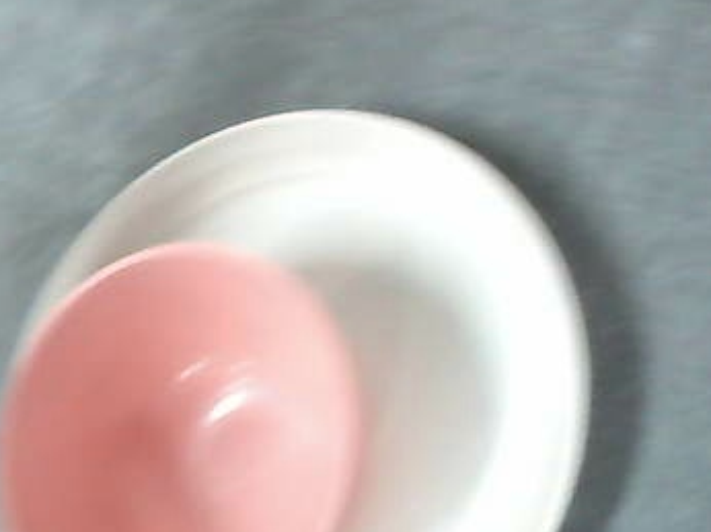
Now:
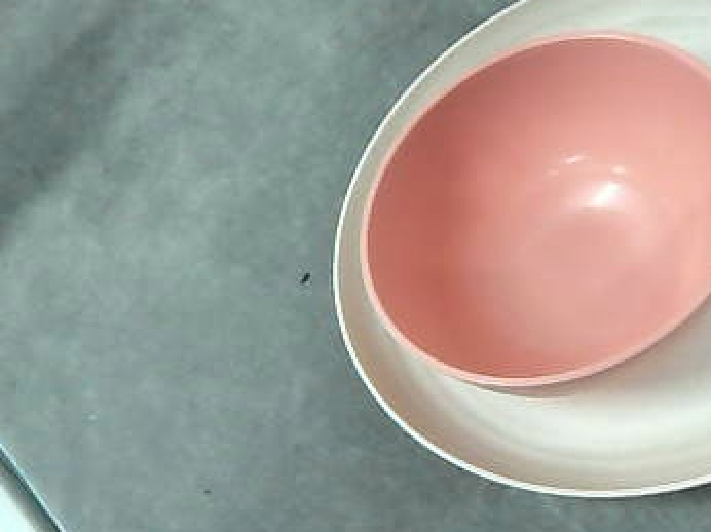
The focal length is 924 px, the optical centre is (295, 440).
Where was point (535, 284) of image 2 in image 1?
[212, 491]
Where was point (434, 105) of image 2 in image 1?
[34, 354]
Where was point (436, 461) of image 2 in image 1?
out of view
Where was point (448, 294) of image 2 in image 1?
out of view
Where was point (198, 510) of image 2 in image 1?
out of view
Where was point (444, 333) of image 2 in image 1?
out of view
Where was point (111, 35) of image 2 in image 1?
out of view
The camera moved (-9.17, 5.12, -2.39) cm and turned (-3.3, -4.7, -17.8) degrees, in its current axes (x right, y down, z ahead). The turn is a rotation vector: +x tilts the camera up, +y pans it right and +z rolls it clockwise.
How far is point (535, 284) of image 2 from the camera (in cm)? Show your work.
Same point in image 1: (212, 491)
Lens distortion: small
With the camera's turn undone = (212, 491) rotated by (3.3, 4.7, 17.8) degrees = (284, 422)
Parallax in x = 284 − 535 = -251 px
Pixels from centre = 284 − 295 = -11 px
Depth = (focal length × move right − pixels from centre × move ahead) ÷ parallax = (924 × (-9.17) − (-11) × (-2.39)) ÷ (-251) = (-8473.08 − 26.29) ÷ (-251) = -8499.37 ÷ (-251) = 33.9 cm
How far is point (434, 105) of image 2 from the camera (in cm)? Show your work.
Same point in image 1: (34, 354)
Lens distortion: small
With the camera's turn undone = (34, 354) rotated by (3.3, 4.7, 17.8) degrees = (157, 239)
Parallax in x = 157 − 434 = -277 px
Pixels from centre = 157 − 295 = -138 px
Depth = (focal length × move right − pixels from centre × move ahead) ÷ parallax = (924 × (-9.17) − (-138) × (-2.39)) ÷ (-277) = (-8473.08 − 329.82) ÷ (-277) = -8802.9 ÷ (-277) = 31.8 cm
